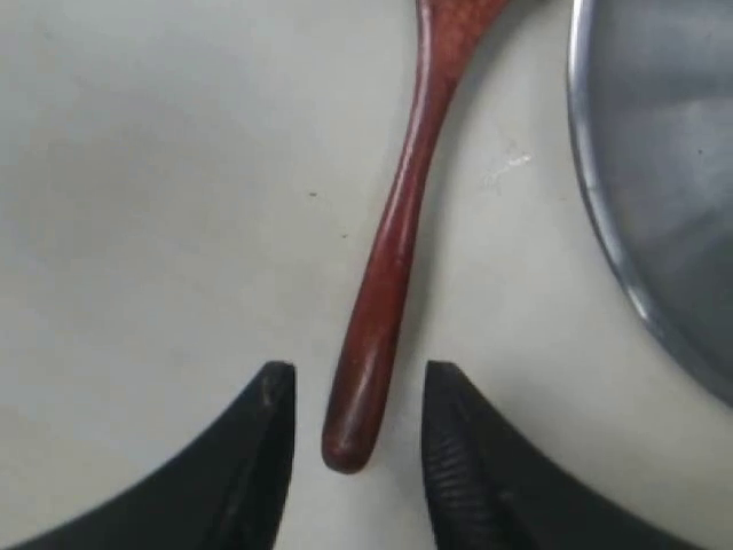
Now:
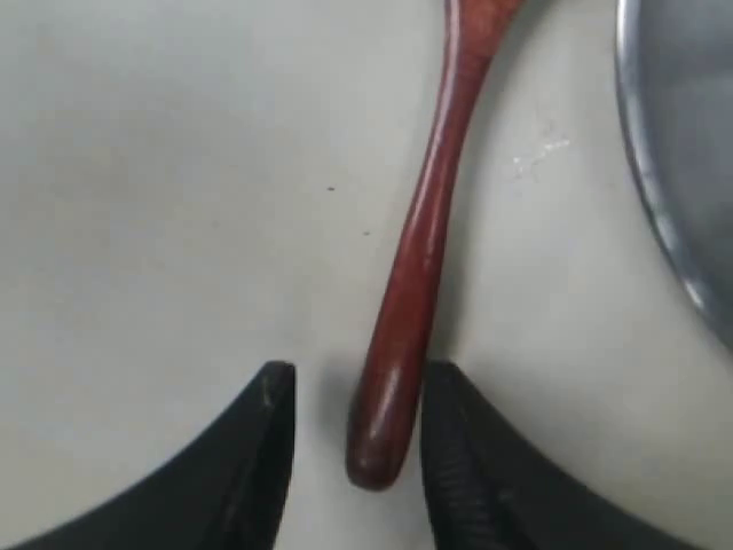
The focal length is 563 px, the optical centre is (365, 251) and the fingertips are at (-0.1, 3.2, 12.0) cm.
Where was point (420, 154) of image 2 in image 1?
[394, 164]
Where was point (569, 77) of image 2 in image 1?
[530, 100]
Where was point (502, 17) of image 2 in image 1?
[469, 43]
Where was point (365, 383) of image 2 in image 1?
[341, 374]
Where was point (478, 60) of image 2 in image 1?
[446, 81]
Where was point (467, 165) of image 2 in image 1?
[437, 178]
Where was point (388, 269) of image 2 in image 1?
[363, 269]
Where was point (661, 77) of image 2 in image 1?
[608, 103]
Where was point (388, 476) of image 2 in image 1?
[360, 458]
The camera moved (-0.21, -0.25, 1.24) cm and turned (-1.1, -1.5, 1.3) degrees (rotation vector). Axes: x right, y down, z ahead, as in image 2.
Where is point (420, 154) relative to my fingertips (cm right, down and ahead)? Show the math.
Match in image 1: (394, 164)
Lens distortion: small, but the shift is too small to rely on once the turn is undone
Estimated depth: about 13.1 cm
Right of the camera = (x - centre x) * depth / focal length = (420 - 365) * 13.1 / 563 = 1.3 cm
Down from the camera = (y - centre y) * depth / focal length = (154 - 251) * 13.1 / 563 = -2.3 cm
Offset = (right, down, depth) - fingertips = (1.3, -2.3, 13.1) - (-0.1, 3.2, 12.0) = (1.4, -5.5, 1.1) cm
Would the fingertips close on that exact spot? no
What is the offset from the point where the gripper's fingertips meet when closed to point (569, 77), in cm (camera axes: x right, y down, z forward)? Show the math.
Match in image 1: (530, 100)
Lens distortion: small
Without the rotation = (530, 100) rotated by (1.1, 1.5, -1.3) degrees = (543, 83)
Disparity in x = 543 - 569 = -26 px
Pixels from centre = 543 - 365 = 178 px
Depth = (focal length * move right - pixels from centre * move ahead) / disparity = (563 * (-0.21) - 178 * 1.24) / (-26) = (-118.23 - 220.72) / (-26) = -338.95 / (-26) = 13.0 cm
Right of the camera = (x - centre x) * depth / focal length = (569 - 365) * 13.0 / 563 = 4.7 cm
Down from the camera = (y - centre y) * depth / focal length = (77 - 251) * 13.0 / 563 = -4.0 cm
Offset = (right, down, depth) - fingertips = (4.7, -4.0, 13.0) - (-0.1, 3.2, 12.0) = (4.8, -7.2, 1.0) cm
Would the fingertips close on that exact spot? no
